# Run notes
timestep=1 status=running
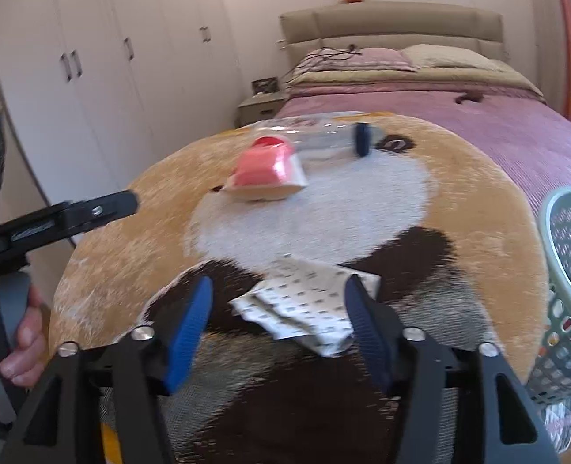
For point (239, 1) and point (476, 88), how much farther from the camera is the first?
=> 0.564 m
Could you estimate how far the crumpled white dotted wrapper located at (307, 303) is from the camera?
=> 0.172 m
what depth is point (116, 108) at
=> 0.986 m
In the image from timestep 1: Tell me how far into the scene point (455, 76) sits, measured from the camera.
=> 1.151 m
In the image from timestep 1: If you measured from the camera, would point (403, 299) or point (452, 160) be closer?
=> point (403, 299)
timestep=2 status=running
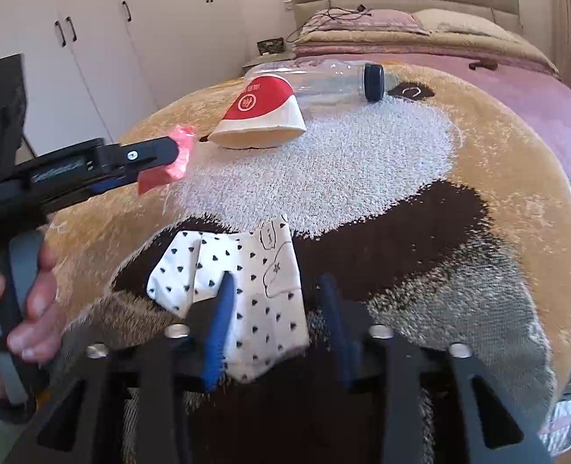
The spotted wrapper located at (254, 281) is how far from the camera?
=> 0.130 m
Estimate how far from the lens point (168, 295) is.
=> 0.129 m
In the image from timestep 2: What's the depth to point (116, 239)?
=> 0.197 m
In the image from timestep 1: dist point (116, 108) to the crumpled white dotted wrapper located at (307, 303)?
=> 1.290 m
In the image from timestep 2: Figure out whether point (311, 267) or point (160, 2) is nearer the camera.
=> point (311, 267)
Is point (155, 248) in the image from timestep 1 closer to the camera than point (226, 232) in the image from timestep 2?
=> no
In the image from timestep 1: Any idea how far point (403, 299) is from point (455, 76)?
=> 1.634 m
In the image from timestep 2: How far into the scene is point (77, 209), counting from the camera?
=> 0.253 m
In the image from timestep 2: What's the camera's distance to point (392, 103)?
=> 0.239 m
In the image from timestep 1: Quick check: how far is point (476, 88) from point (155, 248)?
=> 1.739 m
